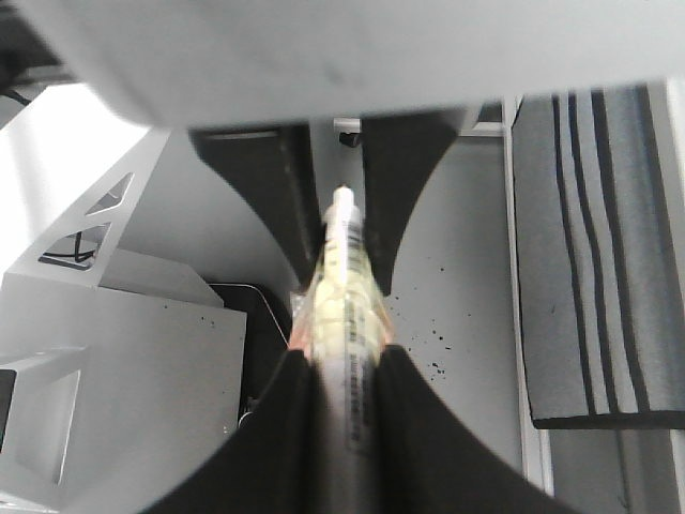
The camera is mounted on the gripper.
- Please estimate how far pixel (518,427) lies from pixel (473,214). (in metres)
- 0.447 metres.
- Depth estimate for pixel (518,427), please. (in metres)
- 1.018 metres.
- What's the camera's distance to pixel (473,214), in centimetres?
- 116.4 centimetres.
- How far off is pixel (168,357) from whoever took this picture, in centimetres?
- 66.0 centimetres.
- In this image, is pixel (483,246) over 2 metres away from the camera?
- No.
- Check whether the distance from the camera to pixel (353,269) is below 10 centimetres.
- No.
